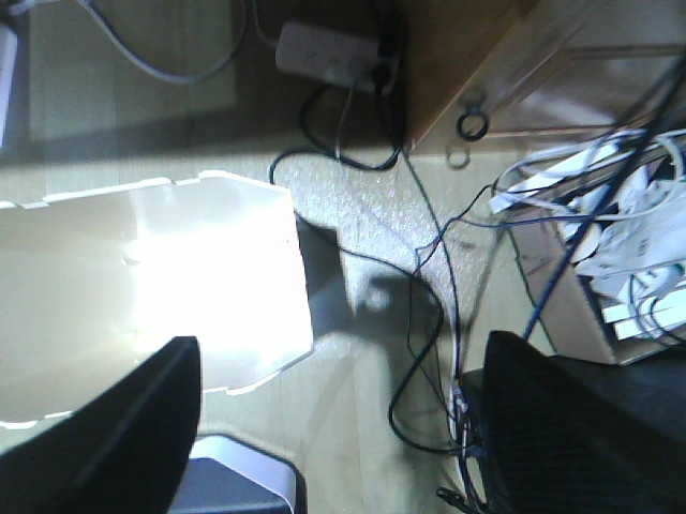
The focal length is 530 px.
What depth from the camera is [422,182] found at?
98.5 centimetres

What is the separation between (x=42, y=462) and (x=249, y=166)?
904 mm

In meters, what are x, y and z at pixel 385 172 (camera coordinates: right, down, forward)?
(0.076, -0.123, 0.977)

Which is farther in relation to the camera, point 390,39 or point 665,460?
point 390,39

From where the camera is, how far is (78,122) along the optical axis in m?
0.933

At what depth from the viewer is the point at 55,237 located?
1.782 ft

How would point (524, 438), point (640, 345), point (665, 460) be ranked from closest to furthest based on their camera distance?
point (665, 460) → point (524, 438) → point (640, 345)

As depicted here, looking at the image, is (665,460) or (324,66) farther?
(324,66)

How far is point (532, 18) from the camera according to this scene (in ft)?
1.457

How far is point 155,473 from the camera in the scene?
95 millimetres

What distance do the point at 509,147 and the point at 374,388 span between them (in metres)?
0.499

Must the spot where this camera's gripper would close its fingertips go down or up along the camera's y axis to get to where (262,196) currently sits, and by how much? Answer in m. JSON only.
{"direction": "up", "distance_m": 0.070}

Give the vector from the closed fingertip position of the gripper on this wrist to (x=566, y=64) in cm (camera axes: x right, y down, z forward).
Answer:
(23.5, -21.6, 44.8)

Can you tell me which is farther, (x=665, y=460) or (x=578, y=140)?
(x=578, y=140)

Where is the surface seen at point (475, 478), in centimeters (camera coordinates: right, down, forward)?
(22.1, 40.3, 90.3)

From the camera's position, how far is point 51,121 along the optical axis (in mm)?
929

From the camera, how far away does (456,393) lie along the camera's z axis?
0.937 metres

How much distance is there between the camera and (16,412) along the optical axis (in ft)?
1.506

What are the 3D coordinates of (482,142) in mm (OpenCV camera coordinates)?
(240, -167, 921)

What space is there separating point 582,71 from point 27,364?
668 mm

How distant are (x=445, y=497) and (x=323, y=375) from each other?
0.941ft

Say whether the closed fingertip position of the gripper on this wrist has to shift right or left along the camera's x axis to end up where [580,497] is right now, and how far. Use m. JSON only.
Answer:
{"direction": "right", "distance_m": 0.035}

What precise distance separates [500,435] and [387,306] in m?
0.853

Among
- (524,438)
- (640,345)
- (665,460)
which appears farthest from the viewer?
(640,345)

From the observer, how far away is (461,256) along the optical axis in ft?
3.240

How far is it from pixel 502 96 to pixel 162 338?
0.592 metres

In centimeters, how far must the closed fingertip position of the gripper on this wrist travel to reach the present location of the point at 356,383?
85.0
